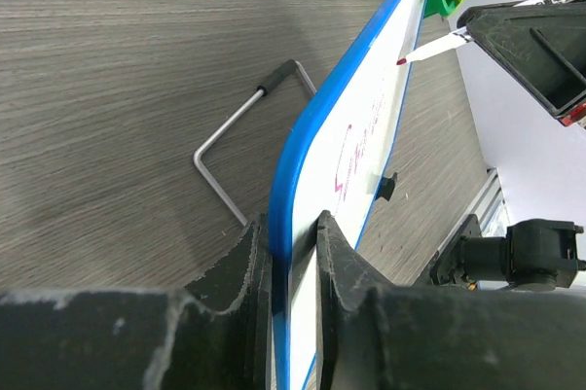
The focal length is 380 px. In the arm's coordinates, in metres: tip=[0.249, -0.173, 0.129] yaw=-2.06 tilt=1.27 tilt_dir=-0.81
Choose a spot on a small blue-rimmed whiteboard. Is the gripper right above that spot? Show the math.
Small blue-rimmed whiteboard: at (335, 155)
Where the gripper would land: (151, 241)
Error right in the image ≈ -0.002 m
Error up in the image ≈ 0.023 m
Image right, in the arm's axes = (cos(yaw), sin(yaw)) = (cos(-2.06), sin(-2.06)) = (-0.470, -0.883)
Image up, in the arm's axes = (-sin(yaw), cos(yaw)) = (0.883, -0.470)
Move = error right × image right + error up × image up = -0.002 × (-0.470, -0.883) + 0.023 × (0.883, -0.470) = (0.021, -0.009) m
Target = tip + move = (0.249, -0.173) + (0.021, -0.009) = (0.270, -0.182) m
Length of the move = √(0.021² + (-0.009)²) = 0.023 m
Lined up (within 0.02 m)? 0.023 ≥ 0.02, so no
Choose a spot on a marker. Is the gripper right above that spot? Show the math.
Marker: at (452, 42)
Where the gripper would land: (151, 241)
Error right in the image ≈ 0.111 m
Error up in the image ≈ 0.120 m
Image right, in the arm's axes = (cos(yaw), sin(yaw)) = (cos(-2.06), sin(-2.06)) = (-0.470, -0.883)
Image up, in the arm's axes = (-sin(yaw), cos(yaw)) = (0.883, -0.470)
Move = error right × image right + error up × image up = 0.111 × (-0.470, -0.883) + 0.120 × (0.883, -0.470) = (0.054, -0.154) m
Target = tip + move = (0.249, -0.173) + (0.054, -0.154) = (0.303, -0.327) m
Length of the move = √(0.054² + (-0.154)²) = 0.163 m
Lined up (within 0.02 m)? 0.163 ≥ 0.02, so no
